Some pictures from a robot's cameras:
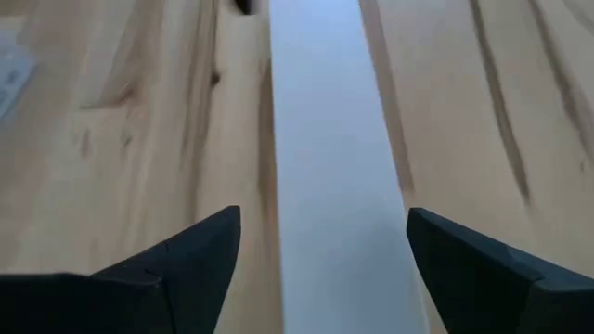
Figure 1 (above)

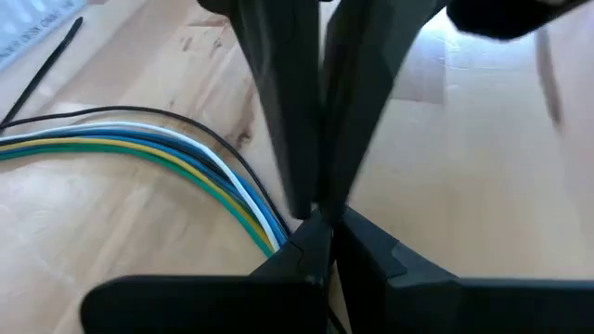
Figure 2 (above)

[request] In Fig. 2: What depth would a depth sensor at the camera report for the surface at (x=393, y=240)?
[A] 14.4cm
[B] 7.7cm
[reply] B
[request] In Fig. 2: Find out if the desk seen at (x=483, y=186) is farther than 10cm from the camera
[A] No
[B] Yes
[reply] B
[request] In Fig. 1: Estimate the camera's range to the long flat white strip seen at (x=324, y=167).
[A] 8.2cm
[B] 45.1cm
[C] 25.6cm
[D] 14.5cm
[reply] D
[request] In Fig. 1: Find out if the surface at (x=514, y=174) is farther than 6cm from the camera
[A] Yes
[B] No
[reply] A
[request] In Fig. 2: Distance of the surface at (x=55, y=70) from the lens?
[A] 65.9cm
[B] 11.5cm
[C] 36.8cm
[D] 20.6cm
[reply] D
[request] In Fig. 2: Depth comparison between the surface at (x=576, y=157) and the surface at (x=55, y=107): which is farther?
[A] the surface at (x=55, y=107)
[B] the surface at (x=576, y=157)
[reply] A
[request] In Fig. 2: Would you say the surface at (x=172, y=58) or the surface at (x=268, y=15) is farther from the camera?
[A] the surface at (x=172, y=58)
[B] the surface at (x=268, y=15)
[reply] A
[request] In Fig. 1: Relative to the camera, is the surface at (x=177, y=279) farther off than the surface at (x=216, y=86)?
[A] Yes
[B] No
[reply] B
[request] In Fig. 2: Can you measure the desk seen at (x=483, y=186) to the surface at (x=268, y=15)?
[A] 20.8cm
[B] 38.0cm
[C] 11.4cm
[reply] C
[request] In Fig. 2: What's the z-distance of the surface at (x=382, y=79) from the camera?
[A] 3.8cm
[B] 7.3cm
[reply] B
